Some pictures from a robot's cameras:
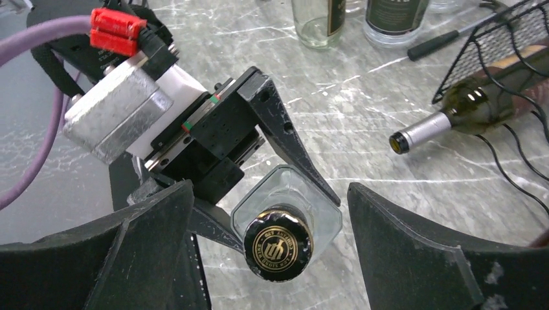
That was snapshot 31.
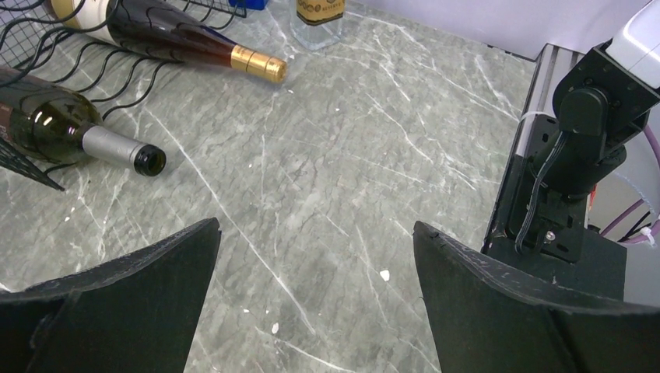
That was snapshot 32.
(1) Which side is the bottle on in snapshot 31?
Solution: right
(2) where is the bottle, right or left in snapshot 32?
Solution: left
